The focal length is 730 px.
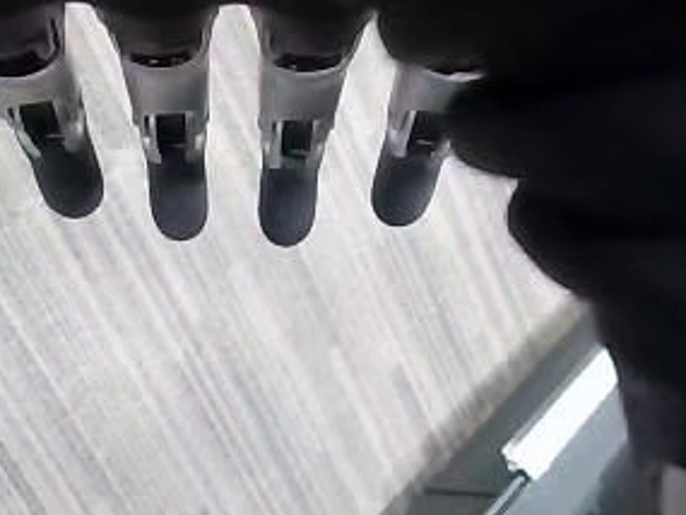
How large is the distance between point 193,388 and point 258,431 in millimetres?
79

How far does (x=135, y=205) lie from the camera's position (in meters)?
0.625

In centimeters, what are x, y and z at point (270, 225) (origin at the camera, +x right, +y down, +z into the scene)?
(-1.8, -0.8, 19.0)

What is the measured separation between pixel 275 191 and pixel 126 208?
0.469 metres

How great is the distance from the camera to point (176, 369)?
0.618 m

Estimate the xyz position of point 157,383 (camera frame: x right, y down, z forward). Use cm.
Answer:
(-15.7, 10.6, 60.3)

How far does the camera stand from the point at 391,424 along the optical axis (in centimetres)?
76.8

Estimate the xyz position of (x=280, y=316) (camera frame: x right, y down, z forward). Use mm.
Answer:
(-59, 56, 700)

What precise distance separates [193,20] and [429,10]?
5.5 centimetres

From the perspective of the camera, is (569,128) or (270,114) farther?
(270,114)

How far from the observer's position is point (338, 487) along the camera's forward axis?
70.5cm

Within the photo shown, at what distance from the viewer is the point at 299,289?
72.2 centimetres

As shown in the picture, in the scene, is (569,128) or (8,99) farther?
(8,99)

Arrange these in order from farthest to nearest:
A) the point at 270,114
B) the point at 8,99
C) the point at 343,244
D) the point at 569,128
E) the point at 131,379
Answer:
the point at 343,244 → the point at 131,379 → the point at 270,114 → the point at 8,99 → the point at 569,128

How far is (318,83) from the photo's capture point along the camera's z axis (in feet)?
0.478

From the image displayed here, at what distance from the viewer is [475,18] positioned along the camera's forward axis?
0.067 m

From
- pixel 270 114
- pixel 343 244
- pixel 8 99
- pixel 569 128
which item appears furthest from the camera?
pixel 343 244

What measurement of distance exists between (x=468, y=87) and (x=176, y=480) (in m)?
0.577

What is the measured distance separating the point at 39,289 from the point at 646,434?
54.8cm

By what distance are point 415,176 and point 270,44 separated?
0.046m

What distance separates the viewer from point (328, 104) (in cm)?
15.4

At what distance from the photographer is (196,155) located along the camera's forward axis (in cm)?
17.0
